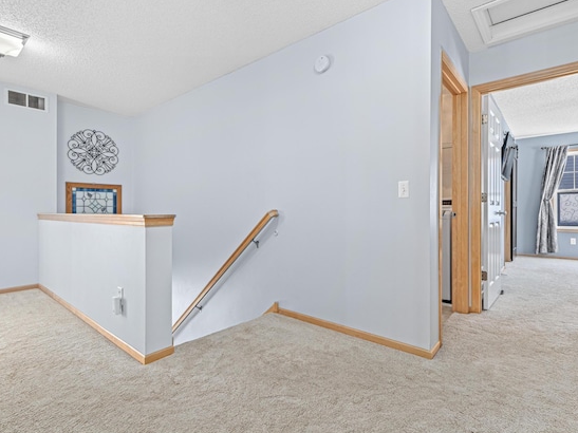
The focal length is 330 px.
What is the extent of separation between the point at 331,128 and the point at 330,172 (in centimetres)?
34

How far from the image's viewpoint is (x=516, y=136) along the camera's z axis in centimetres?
655

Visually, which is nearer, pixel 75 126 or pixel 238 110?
pixel 238 110

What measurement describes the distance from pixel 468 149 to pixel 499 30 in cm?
93

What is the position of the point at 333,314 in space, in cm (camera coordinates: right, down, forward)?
(34, 74, 251)

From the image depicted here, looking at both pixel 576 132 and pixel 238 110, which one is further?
pixel 576 132

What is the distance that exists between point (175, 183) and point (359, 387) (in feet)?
11.0

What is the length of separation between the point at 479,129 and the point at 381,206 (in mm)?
1398

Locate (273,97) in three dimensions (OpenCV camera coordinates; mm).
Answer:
(-143, -1069, 2963)

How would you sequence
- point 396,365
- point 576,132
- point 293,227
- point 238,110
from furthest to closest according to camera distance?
1. point 576,132
2. point 238,110
3. point 293,227
4. point 396,365

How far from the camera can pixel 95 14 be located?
2.38m

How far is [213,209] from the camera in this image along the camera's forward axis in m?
3.63

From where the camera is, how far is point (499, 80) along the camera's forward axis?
2.76m

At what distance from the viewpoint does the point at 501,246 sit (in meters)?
3.73

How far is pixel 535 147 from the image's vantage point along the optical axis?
6588mm

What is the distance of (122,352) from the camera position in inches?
82.3

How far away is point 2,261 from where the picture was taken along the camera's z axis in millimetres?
3666

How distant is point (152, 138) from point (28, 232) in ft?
6.18

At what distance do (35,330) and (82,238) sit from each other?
749 millimetres

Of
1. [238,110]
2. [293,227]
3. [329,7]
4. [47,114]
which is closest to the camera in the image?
[329,7]

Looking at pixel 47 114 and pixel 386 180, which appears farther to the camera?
pixel 47 114

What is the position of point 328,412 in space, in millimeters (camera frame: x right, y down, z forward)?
(176, 883, 1499)

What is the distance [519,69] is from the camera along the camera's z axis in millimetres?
2668
